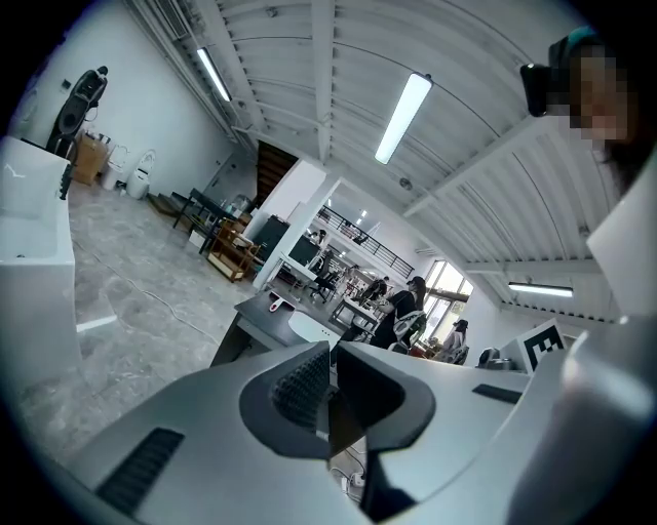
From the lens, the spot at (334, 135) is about 2.16 m away.
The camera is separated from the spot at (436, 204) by 2.16 m.
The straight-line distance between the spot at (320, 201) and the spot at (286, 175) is 1.06 m.
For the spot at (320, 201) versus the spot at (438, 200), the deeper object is the spot at (320, 201).
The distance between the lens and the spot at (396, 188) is 2.48 m.
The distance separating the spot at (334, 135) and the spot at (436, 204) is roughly 2.05 m.
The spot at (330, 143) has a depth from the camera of 2.37 m.
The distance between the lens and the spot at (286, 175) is 2.96 m.
